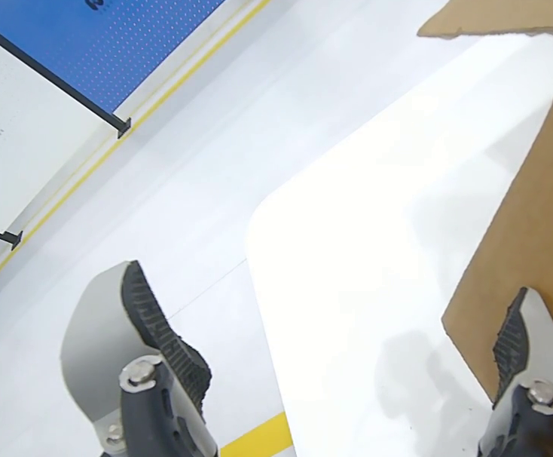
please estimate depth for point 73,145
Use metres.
2.924

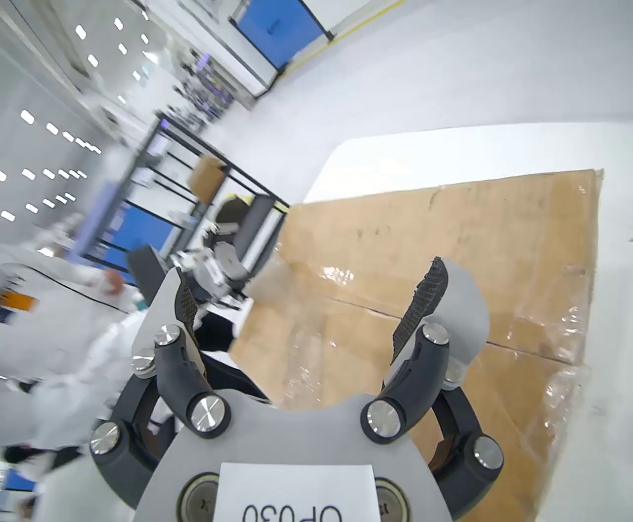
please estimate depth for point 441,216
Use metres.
0.194

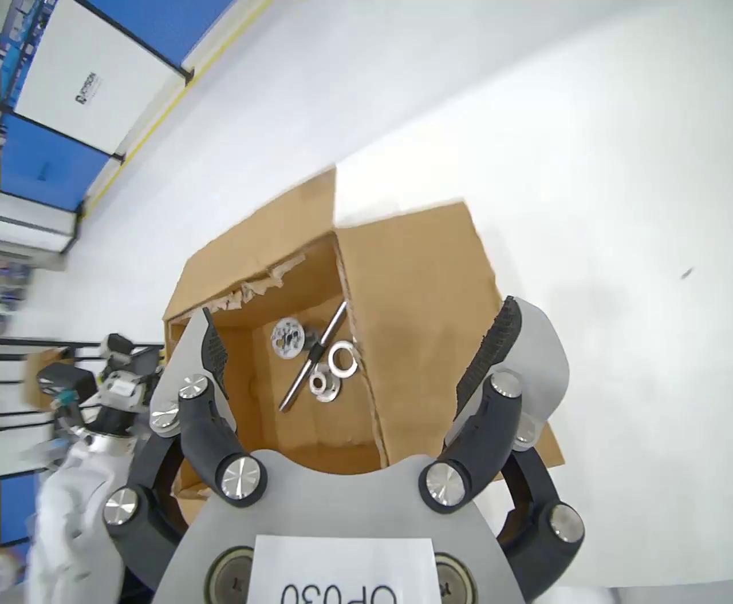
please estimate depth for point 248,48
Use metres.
1.967

